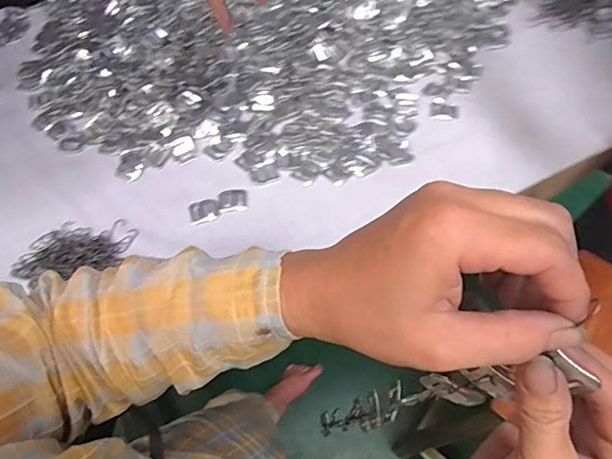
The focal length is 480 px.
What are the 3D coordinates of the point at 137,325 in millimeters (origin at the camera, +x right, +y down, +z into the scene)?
(-97, 55, 270)

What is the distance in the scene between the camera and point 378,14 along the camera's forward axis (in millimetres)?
745

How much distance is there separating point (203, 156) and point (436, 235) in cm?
49.0

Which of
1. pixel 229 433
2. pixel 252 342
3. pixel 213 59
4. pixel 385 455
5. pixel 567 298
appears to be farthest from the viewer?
pixel 385 455

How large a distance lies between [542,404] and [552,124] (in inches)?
21.79

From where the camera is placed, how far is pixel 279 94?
0.668 metres

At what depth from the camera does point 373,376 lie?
1198mm

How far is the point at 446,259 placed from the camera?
183 millimetres

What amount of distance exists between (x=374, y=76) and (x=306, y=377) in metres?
0.783

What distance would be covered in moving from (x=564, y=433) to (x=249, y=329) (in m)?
0.144

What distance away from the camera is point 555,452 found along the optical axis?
0.208 metres

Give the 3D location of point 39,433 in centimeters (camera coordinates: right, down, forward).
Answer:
(-15.4, 11.8, 26.8)

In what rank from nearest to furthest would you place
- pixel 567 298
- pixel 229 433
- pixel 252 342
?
pixel 567 298
pixel 252 342
pixel 229 433

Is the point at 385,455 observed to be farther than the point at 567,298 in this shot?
Yes

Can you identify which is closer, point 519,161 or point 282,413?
point 519,161

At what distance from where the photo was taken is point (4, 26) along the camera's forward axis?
0.735 metres

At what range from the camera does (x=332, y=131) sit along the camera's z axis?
2.136 ft

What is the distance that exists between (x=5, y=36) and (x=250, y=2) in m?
0.393

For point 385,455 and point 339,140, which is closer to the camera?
point 339,140

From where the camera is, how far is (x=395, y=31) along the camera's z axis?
2.398 feet

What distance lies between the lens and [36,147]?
625 mm

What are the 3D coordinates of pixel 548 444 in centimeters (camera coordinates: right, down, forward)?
(10.1, 9.0, 20.9)

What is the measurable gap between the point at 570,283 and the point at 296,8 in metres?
0.675
